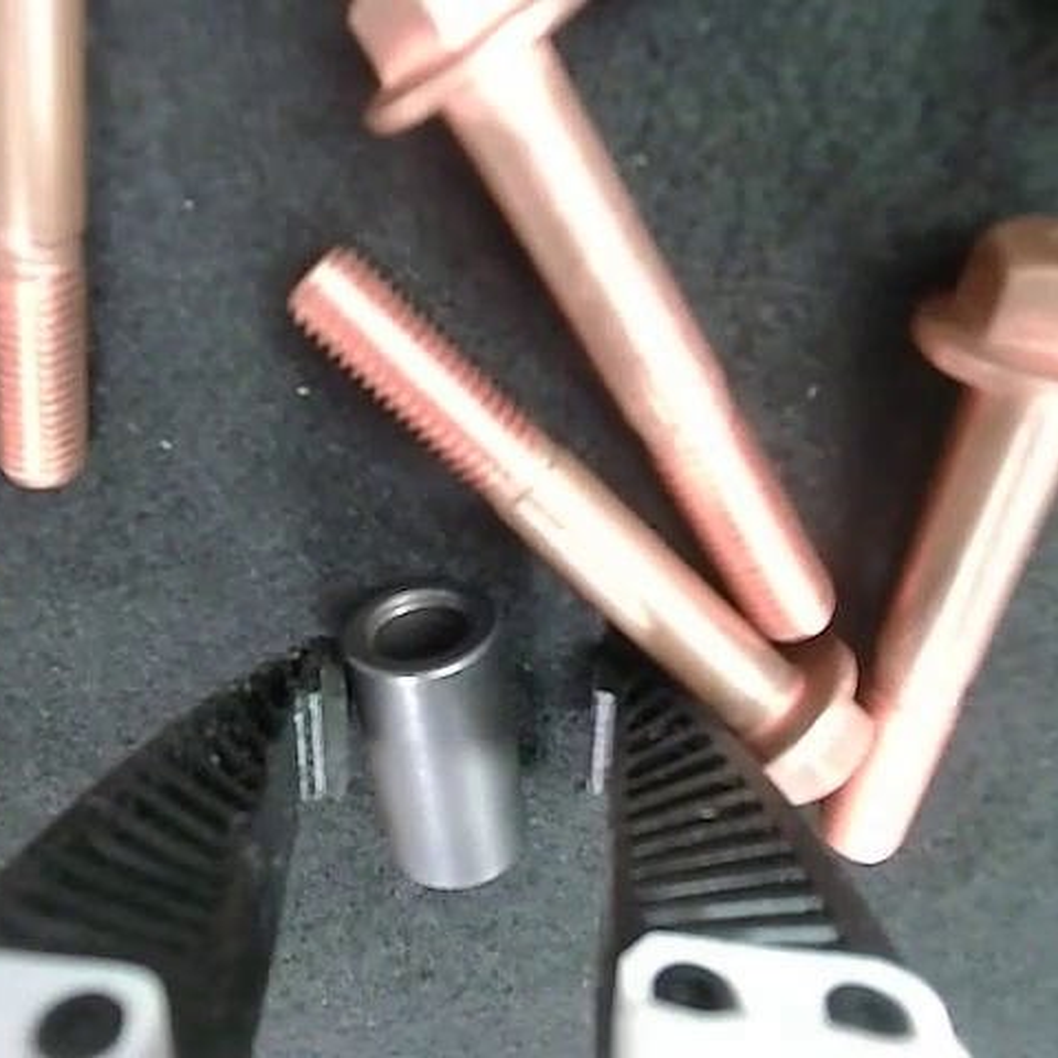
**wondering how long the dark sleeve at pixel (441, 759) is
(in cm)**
Judging from the image, the dark sleeve at pixel (441, 759) is about 4.0cm long.

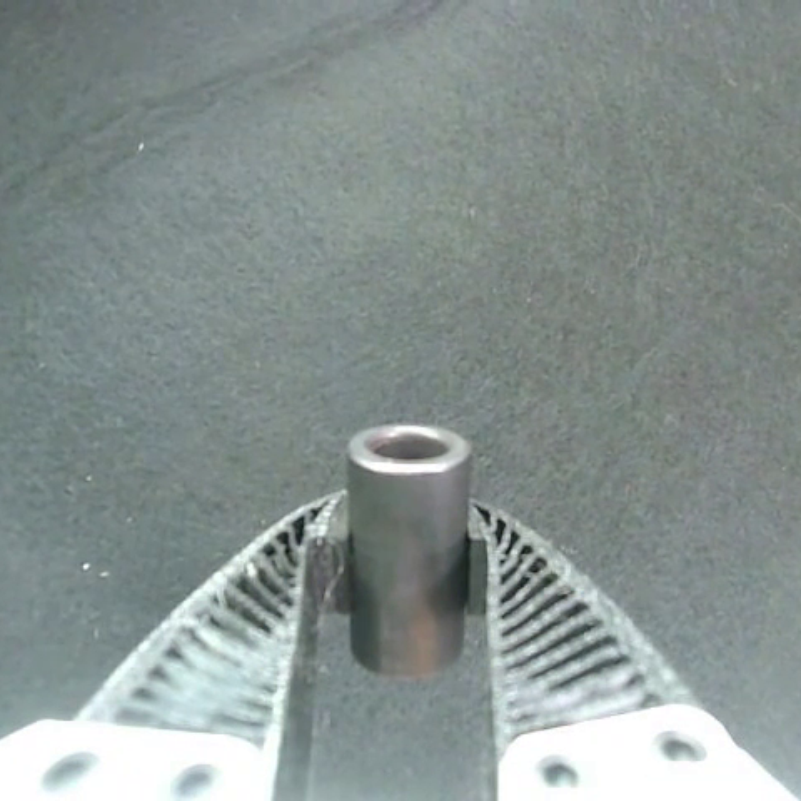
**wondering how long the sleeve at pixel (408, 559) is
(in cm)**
Judging from the image, the sleeve at pixel (408, 559) is about 4.0cm long.

